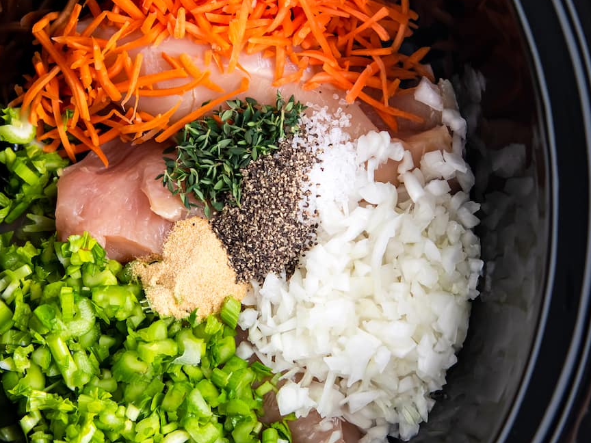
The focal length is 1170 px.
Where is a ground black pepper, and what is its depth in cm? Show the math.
Pixel: (268, 215)
Edges: (247, 280), (291, 140)
Apparent size = sqrt((291 - 247)^2 + (280 - 140)^2) = 147 px
Physical size: about 5.2 cm
Depth = focal length * physical size / apparent size = 1170 * 5.2 / 147 = 41.4 cm
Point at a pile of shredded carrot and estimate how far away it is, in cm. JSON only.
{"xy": [226, 7], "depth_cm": 41.7}
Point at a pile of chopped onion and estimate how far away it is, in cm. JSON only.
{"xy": [371, 290], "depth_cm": 41.3}
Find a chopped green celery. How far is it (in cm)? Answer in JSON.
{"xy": [109, 375], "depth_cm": 40.4}
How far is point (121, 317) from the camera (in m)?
0.404
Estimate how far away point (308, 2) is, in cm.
41.8
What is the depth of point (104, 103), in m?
0.426
